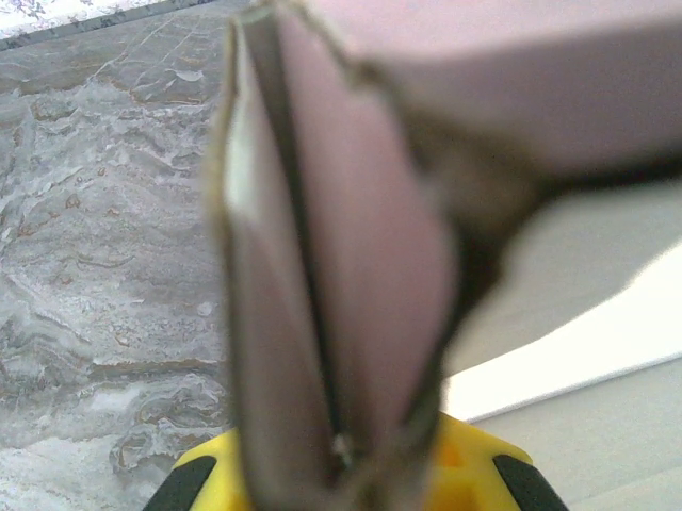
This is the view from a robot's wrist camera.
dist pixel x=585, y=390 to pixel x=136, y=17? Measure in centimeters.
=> Approx. 52.9 centimeters
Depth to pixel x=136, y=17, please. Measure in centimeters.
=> Approx. 44.7 centimeters
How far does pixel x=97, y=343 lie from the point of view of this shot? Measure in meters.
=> Approx. 0.295 meters
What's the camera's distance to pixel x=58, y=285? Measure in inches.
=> Approx. 12.6 inches
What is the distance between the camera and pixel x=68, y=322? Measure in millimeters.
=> Approx. 305 millimeters
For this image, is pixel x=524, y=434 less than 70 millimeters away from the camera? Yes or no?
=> No
